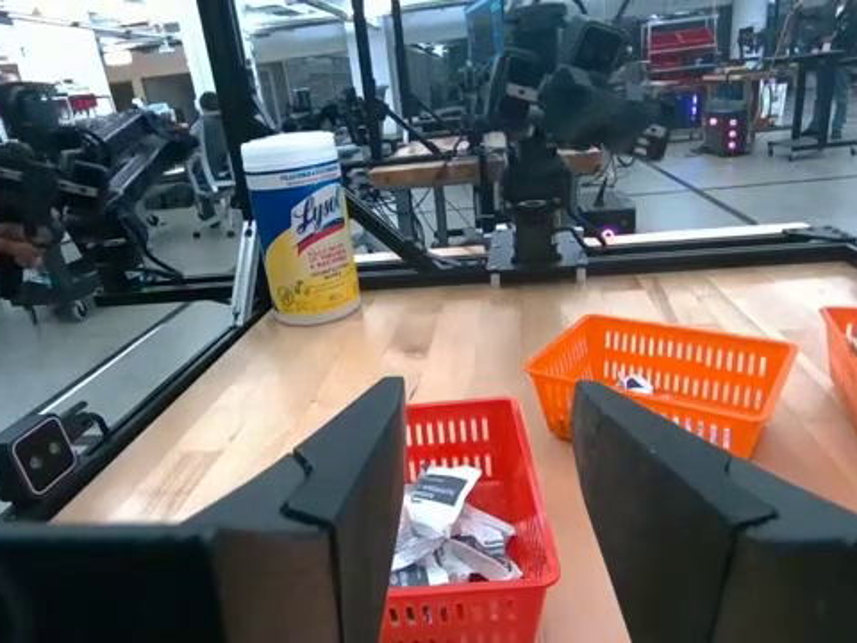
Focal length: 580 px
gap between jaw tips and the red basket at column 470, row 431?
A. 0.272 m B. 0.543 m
A
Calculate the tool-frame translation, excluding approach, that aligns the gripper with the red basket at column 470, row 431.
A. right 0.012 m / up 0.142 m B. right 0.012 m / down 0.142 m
B
